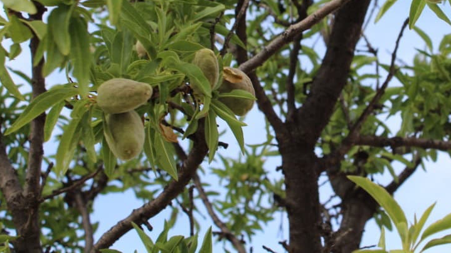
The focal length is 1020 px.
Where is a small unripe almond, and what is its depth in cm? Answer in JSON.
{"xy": [122, 95], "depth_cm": 67.7}
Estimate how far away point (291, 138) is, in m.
1.157
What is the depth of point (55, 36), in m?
0.614
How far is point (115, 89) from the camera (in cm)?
67.8
